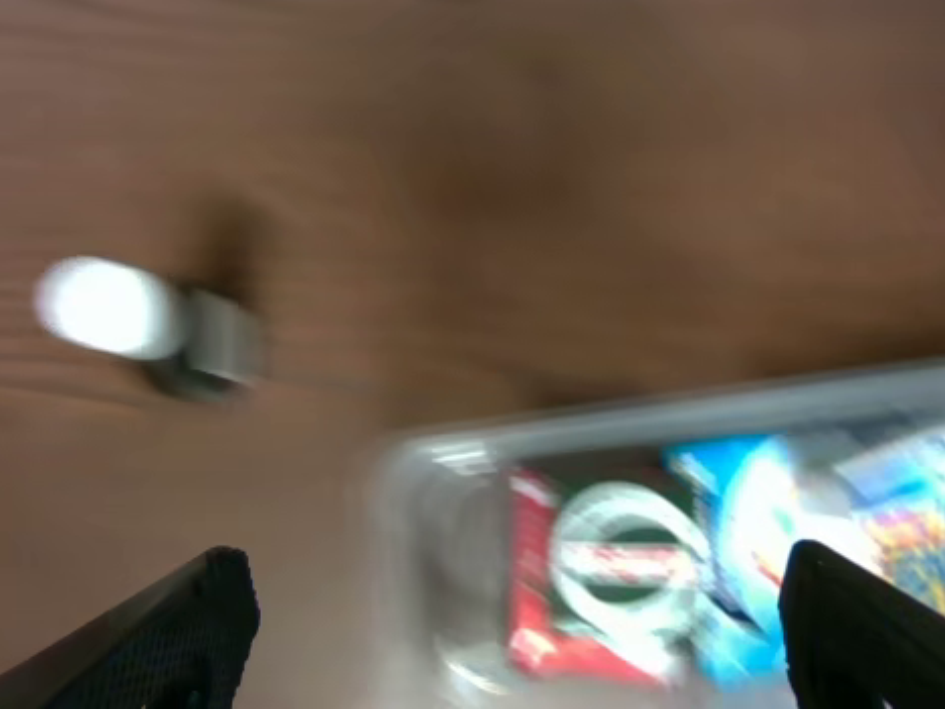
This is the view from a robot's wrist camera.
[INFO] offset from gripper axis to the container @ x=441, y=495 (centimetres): left by 3.0, down by 13.4
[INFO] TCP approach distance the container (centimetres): 18.5
